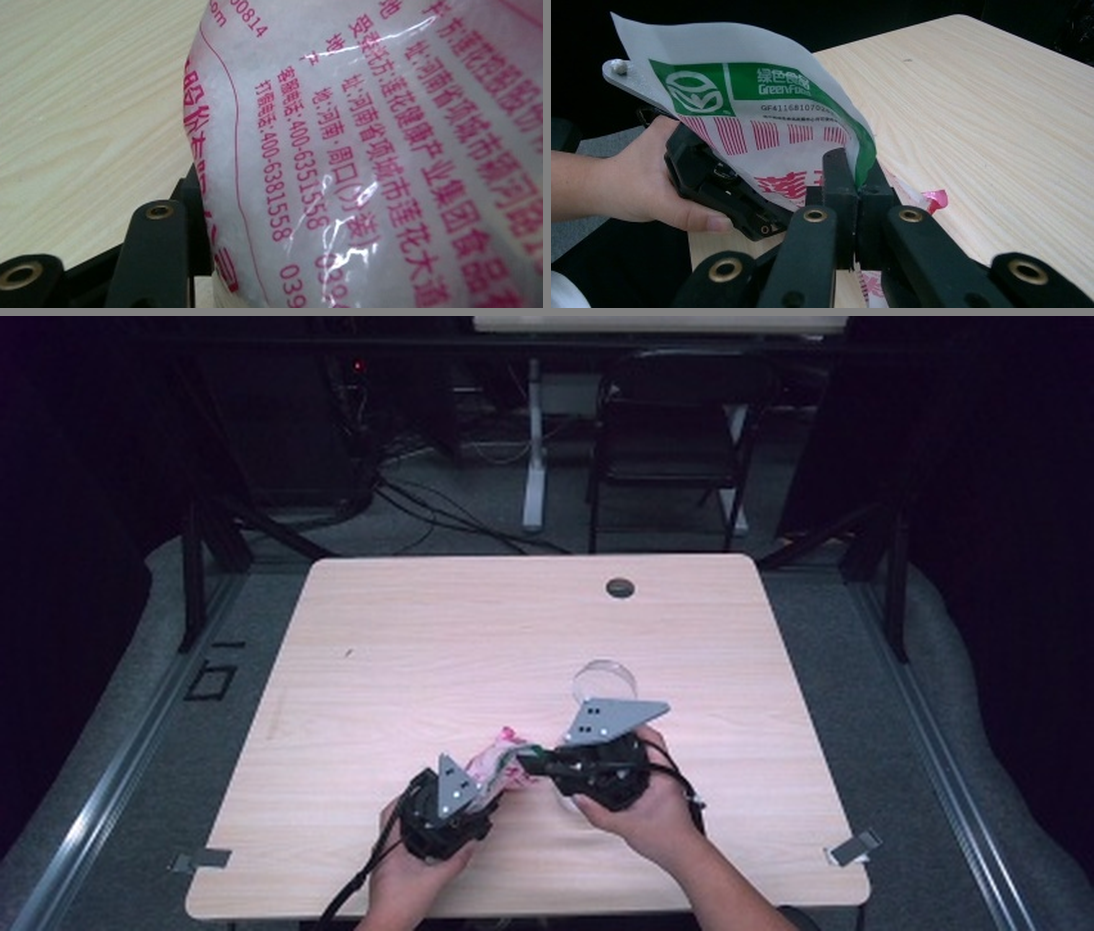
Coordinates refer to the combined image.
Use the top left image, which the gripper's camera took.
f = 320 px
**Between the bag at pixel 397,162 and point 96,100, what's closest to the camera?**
the bag at pixel 397,162

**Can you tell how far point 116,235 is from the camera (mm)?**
roughly 141 millimetres

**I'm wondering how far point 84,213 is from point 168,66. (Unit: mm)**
roughly 99 millimetres

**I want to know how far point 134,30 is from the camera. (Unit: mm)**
roughly 224 millimetres

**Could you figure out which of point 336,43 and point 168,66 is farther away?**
point 168,66

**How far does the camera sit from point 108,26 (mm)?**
roughly 231 millimetres

